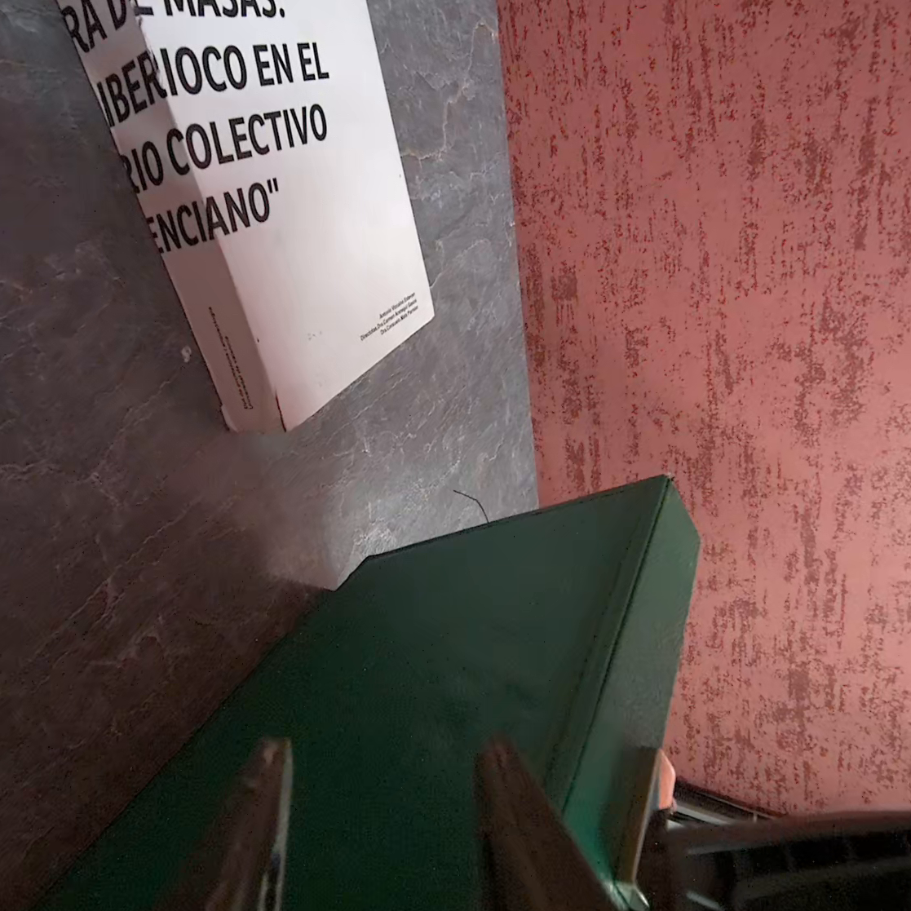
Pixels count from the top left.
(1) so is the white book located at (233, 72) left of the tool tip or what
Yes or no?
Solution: yes
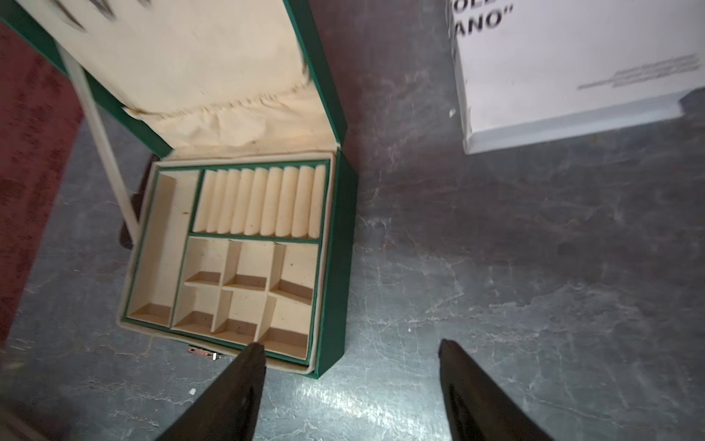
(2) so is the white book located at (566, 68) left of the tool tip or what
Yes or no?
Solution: no
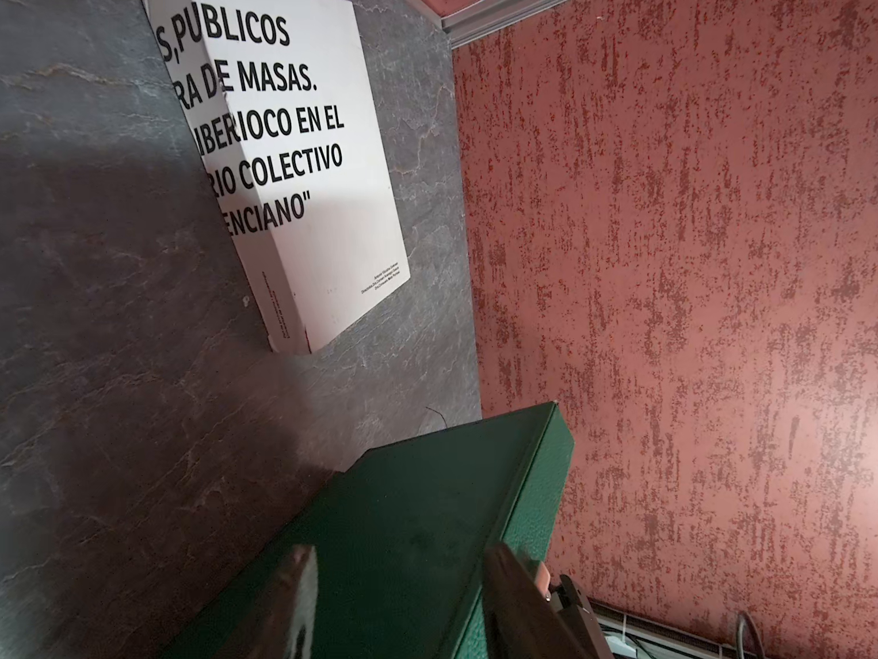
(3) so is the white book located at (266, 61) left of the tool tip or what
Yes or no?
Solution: yes
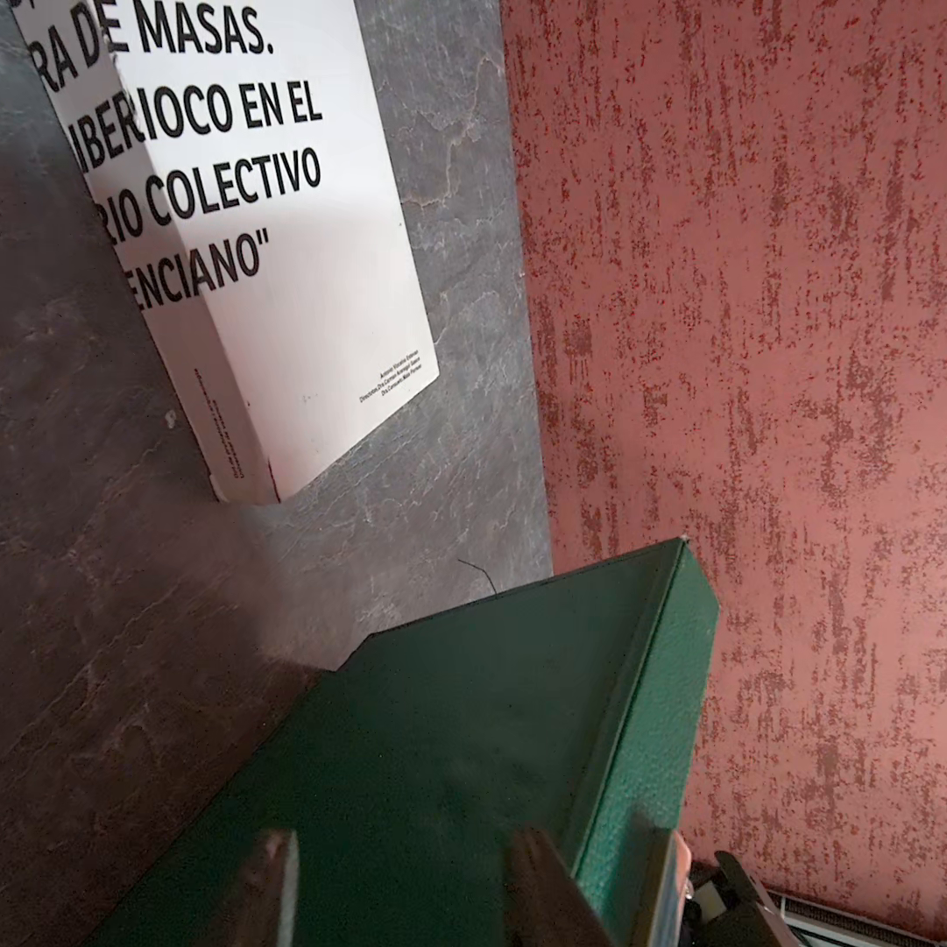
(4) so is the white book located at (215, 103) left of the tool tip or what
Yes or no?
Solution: yes
